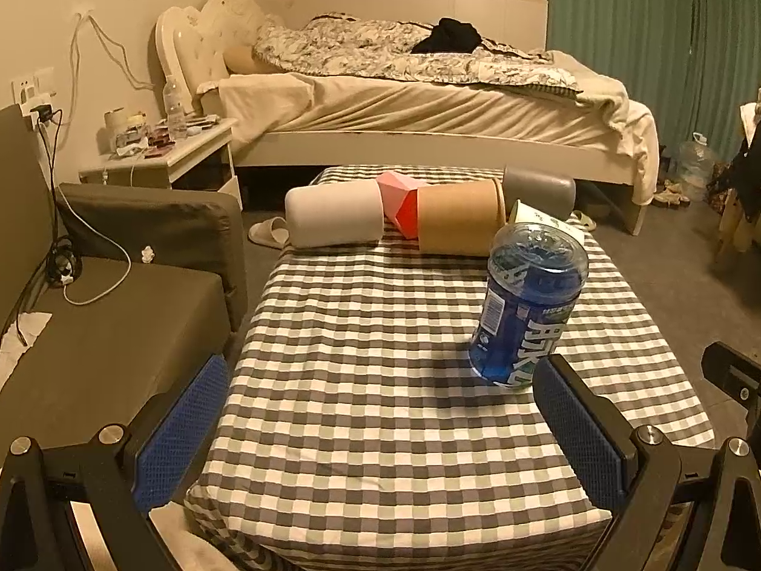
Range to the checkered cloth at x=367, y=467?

20.5 cm

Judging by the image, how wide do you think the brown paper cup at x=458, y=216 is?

8.7 cm

